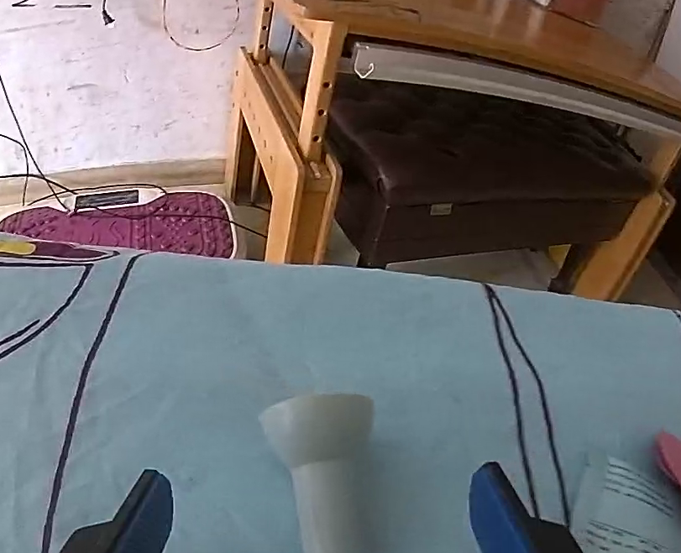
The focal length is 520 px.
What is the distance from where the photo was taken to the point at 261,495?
0.463 feet

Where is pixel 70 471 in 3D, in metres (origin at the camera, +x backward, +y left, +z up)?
(-0.131, 0.081, -0.056)

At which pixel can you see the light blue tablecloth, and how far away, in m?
(180, 362), 0.168 m

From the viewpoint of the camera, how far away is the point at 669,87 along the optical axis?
1.054 meters

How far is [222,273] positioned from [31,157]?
1367 millimetres

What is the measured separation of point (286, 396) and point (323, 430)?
36 millimetres

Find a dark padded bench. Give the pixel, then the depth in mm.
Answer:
(482, 170), 934 mm

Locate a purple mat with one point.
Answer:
(130, 225)

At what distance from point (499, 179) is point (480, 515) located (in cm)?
92.7

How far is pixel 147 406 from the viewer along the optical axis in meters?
0.153

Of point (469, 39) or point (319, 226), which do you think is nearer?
point (469, 39)

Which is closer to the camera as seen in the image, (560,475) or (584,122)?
(560,475)

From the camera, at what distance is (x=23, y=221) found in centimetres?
111.9

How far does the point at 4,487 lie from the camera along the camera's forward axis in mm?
121

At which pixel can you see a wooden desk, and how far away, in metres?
(482, 18), 0.843 metres

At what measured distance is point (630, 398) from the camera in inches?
7.97

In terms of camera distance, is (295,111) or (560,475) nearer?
(560,475)

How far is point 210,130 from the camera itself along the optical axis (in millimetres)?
1408

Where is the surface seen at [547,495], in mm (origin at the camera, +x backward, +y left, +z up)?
(-159, -74, -75)

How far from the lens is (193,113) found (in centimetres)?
135.0

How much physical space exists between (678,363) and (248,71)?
3.669ft
